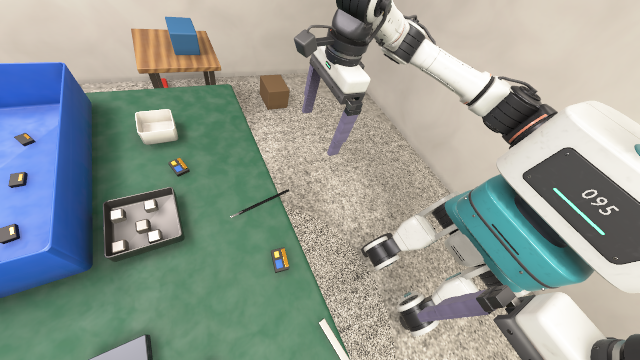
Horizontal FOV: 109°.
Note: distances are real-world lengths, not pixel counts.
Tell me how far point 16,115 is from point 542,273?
4.522ft

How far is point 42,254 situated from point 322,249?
113.7cm

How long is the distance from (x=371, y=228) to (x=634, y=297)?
1.324 m

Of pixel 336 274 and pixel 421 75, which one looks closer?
pixel 336 274

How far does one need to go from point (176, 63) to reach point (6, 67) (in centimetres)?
76.3

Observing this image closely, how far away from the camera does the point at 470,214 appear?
619 mm

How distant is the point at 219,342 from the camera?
0.460 meters

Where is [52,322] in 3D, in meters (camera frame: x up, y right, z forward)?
(-0.261, -0.491, 0.420)

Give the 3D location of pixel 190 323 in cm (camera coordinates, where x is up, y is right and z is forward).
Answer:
(-29.2, -26.4, 46.6)

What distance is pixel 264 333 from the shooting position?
19.13 inches

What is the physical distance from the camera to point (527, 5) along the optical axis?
1.234m

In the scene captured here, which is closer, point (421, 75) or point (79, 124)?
point (79, 124)

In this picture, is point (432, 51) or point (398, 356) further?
point (398, 356)

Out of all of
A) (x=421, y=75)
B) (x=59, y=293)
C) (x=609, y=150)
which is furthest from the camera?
(x=421, y=75)

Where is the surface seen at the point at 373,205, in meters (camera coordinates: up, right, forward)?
(-0.183, 0.383, 1.641)

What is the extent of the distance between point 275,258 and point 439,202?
664 millimetres

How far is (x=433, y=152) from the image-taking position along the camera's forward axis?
1946mm

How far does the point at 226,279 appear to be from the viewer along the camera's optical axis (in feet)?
1.725

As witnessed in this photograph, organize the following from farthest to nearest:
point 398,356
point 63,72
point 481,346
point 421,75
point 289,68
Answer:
1. point 289,68
2. point 421,75
3. point 481,346
4. point 398,356
5. point 63,72

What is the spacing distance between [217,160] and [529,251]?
83.6cm

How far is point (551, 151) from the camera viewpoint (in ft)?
1.438

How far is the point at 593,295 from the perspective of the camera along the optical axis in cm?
128.7

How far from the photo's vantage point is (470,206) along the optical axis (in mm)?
618
